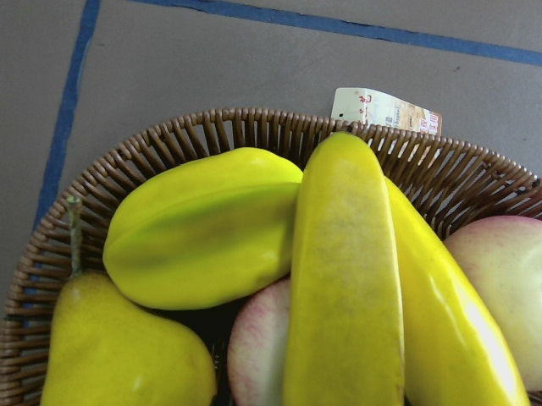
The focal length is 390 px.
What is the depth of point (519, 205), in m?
0.218
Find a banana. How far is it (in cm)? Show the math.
Position in the image: (345, 359)
Edge pixels: (291, 269), (397, 269)
Apparent size = 397 − 291 = 106 px
Real size ≈ 3.4 cm
Distance = focal length × real size / apparent size = 390 × 3.4 / 106 = 12.5 cm
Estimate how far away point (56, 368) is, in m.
0.153
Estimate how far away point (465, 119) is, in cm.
26.0
